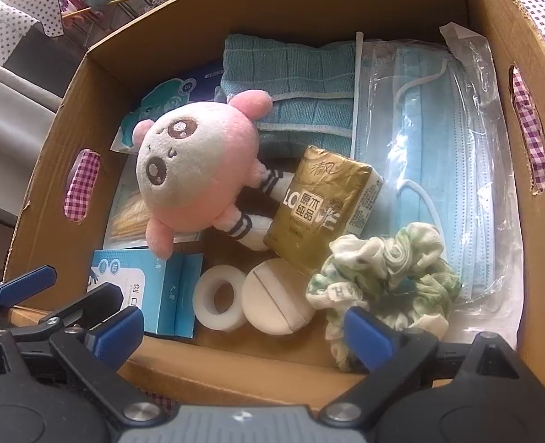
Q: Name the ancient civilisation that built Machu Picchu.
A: Machu Picchu was built by the Inca.
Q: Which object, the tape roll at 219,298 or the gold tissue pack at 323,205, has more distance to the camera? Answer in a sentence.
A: Depth comparison of the tape roll at 219,298 and the gold tissue pack at 323,205: the farther is the tape roll.
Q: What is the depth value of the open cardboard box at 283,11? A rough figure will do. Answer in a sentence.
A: From the viewpoint of this photo, the open cardboard box at 283,11 is 24 centimeters away.
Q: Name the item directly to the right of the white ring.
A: a round cream-coloured puff
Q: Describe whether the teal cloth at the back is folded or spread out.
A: The teal cloth is folded.
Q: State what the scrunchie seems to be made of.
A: soft fabric
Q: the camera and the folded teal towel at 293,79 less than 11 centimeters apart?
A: no
